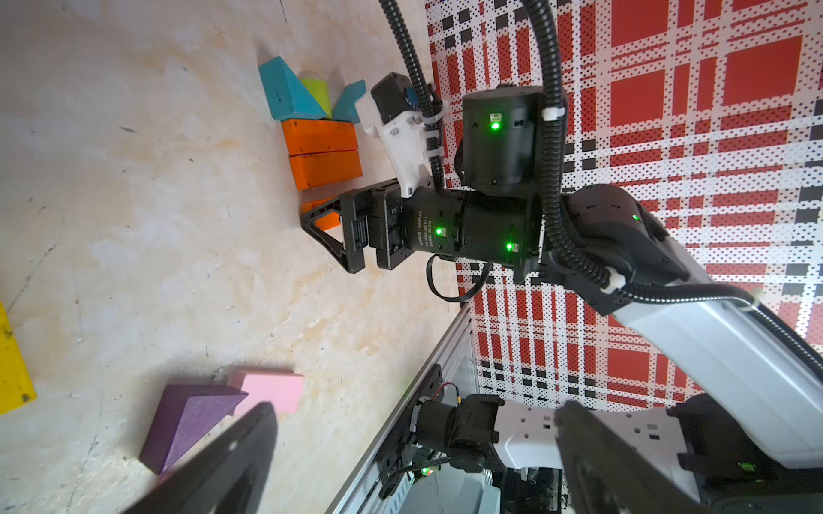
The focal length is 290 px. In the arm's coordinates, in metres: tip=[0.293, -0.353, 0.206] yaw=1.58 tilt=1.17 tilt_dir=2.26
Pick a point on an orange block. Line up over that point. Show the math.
Orange block: at (332, 166)
Where the gripper would land: (156, 362)
Error right in the image ≈ 0.120 m
Error up in the image ≈ 0.165 m
Image right, in the arm's axes = (cos(yaw), sin(yaw)) = (cos(1.58), sin(1.58)) = (-0.009, 1.000)
Image up, in the arm's axes = (-sin(yaw), cos(yaw)) = (-1.000, -0.009)
Move = error right × image right + error up × image up = 0.120 × (-0.009, 1.000) + 0.165 × (-1.000, -0.009) = (-0.166, 0.119) m
Goal = tip + move = (0.293, -0.353) + (-0.166, 0.119) = (0.127, -0.234) m
Distance to move = √((-0.166)² + 0.119²) = 0.204 m
Lined up before moving (within 0.02 m)? 0.204 ≥ 0.02, so no
